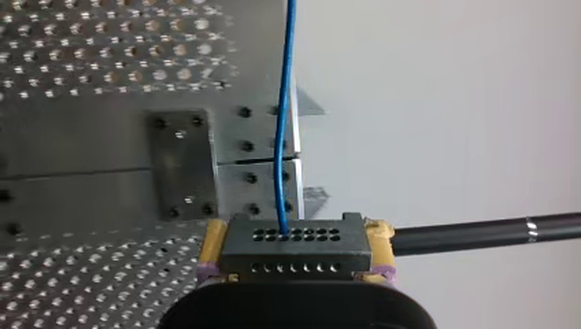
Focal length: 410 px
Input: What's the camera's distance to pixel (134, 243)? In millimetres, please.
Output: 381
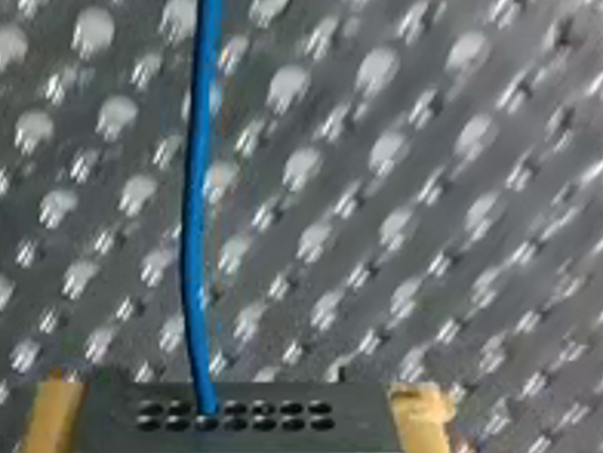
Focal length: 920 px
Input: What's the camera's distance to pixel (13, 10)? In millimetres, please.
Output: 202
